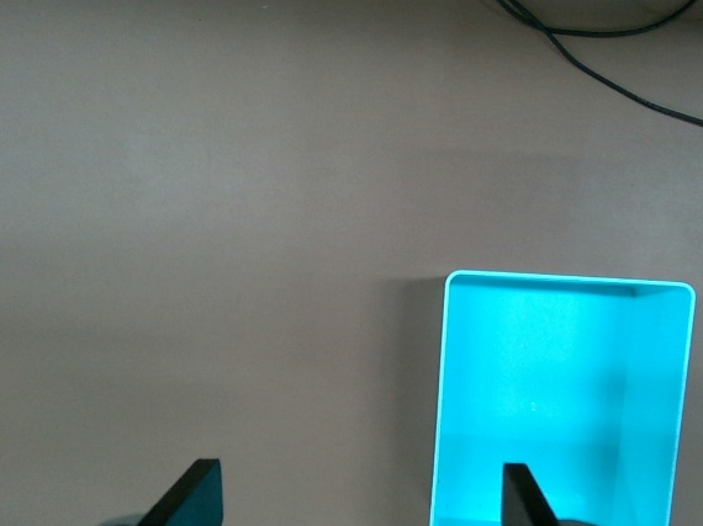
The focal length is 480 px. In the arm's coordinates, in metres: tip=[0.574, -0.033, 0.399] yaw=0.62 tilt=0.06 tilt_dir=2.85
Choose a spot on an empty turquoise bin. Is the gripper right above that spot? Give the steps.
Empty turquoise bin: pixel (561, 407)
Going straight down, the gripper lands at: (397, 326)
Offset right in the image ≈ 0.189 m
Offset up in the image ≈ -0.098 m
Image right, in the arm's axes = (cos(yaw), sin(yaw)) = (cos(0.62), sin(0.62)) = (0.814, 0.581)
Image up, in the arm's axes = (-sin(yaw), cos(yaw)) = (-0.581, 0.814)
Move = offset right * image right + offset up * image up = 0.189 * (0.814, 0.581) + (-0.098) * (-0.581, 0.814) = (0.211, 0.030) m
New position = tip + move = (0.574, -0.033) + (0.211, 0.030) = (0.785, -0.003) m
Length of the move = sqrt(0.211^2 + 0.030^2) = 0.213 m
Lined up (within 0.02 m)? 0.213 >= 0.02, so no
